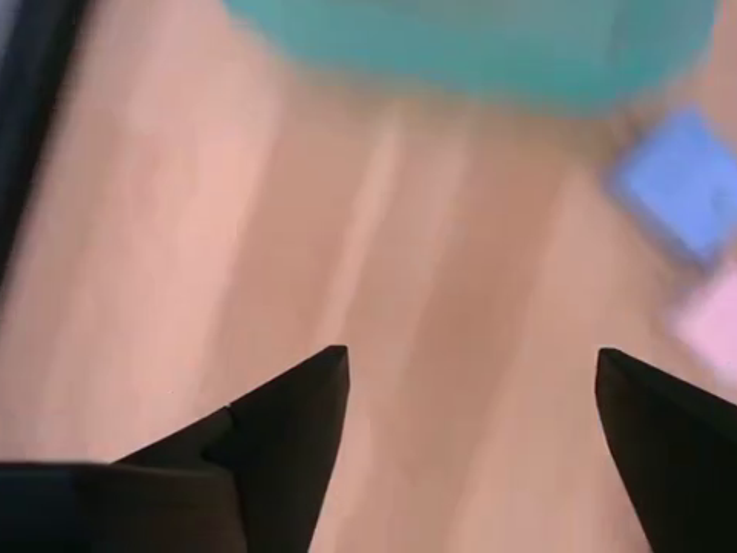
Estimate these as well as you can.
how far to the loose blocks @ [690, 182] from the fingertips
Report lengths in metres. -> 0.165 m
